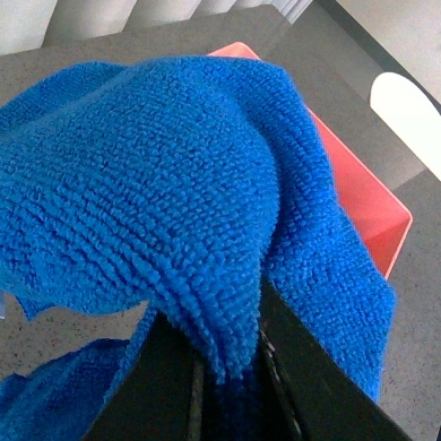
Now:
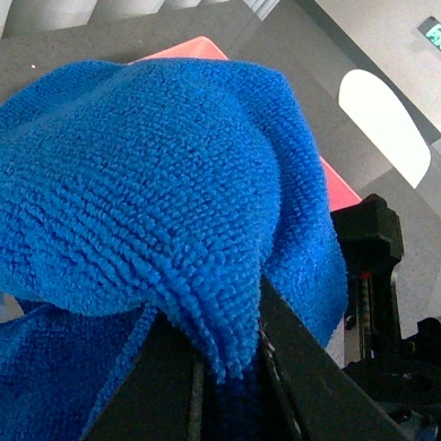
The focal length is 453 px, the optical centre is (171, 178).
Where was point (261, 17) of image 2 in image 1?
[291, 21]
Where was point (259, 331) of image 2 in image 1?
on the gripper
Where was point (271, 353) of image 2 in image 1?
on the gripper
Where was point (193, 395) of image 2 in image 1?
on the gripper
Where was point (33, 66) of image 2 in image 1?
hidden
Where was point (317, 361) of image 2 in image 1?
on the gripper
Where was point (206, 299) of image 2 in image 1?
on the gripper
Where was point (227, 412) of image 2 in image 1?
on the gripper
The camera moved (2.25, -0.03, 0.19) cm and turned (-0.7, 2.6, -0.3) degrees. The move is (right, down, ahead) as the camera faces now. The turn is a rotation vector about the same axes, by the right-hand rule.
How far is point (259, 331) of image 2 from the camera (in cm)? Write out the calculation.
In image 1: it moves with the camera, so can't triangulate
Depth ≈ 7.2 cm
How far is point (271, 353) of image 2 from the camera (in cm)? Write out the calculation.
In image 1: it moves with the camera, so can't triangulate
Depth ≈ 6.9 cm
